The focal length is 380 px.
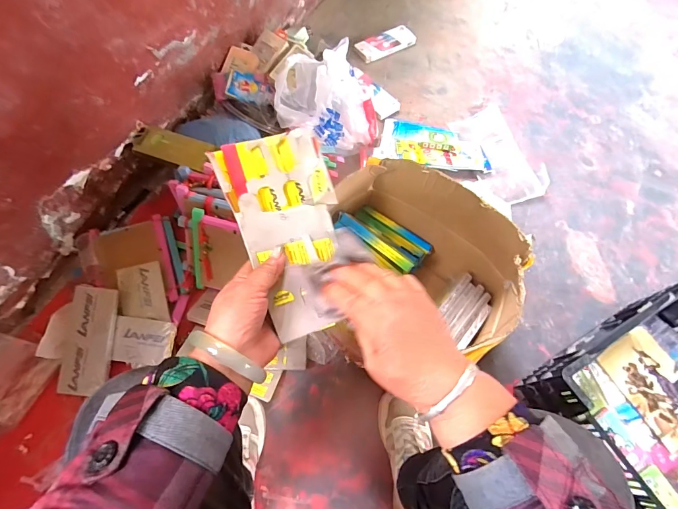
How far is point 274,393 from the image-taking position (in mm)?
773

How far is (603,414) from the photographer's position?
2.353 feet

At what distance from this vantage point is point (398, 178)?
2.528 feet

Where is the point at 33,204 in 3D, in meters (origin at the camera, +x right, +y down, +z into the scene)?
(-0.576, -0.095, 0.710)

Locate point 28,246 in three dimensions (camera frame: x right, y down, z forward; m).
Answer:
(-0.615, -0.015, 0.746)

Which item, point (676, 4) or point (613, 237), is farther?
point (676, 4)

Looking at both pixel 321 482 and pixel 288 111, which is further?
pixel 288 111

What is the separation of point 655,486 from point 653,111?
3.851ft

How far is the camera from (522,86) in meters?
1.265

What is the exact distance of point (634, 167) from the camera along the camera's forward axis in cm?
113.9

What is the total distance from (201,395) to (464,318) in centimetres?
59.7

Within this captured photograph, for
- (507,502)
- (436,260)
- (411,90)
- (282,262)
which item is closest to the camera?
(507,502)

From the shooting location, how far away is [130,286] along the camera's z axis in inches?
31.17

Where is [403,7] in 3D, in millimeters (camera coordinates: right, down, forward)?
(245, -931, 1419)

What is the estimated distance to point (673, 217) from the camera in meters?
1.064

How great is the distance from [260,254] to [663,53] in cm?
182.2

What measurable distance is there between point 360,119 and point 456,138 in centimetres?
30.6

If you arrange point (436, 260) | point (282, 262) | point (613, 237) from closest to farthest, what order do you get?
point (282, 262), point (436, 260), point (613, 237)

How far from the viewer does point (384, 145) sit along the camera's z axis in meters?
1.076

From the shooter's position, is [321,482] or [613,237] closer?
[321,482]

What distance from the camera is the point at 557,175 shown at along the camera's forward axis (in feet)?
3.606

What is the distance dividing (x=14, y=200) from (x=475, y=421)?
0.814 meters

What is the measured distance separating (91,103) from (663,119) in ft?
5.390
